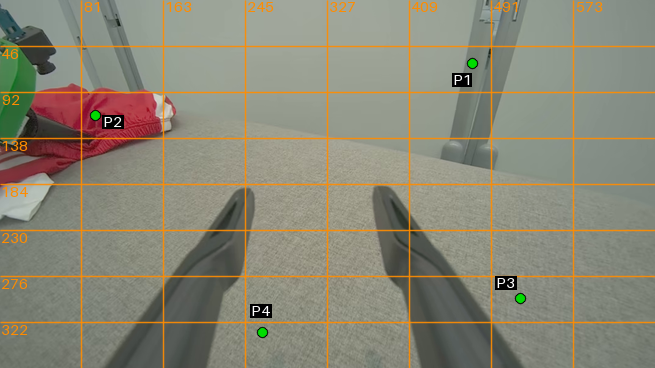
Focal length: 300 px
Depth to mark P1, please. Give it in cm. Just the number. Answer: 53.0
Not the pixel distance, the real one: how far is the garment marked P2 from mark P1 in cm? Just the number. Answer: 57.4
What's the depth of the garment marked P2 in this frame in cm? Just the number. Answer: 32.9
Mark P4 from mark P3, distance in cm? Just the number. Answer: 14.5
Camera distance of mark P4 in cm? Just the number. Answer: 16.2
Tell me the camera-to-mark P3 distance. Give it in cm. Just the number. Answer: 17.9
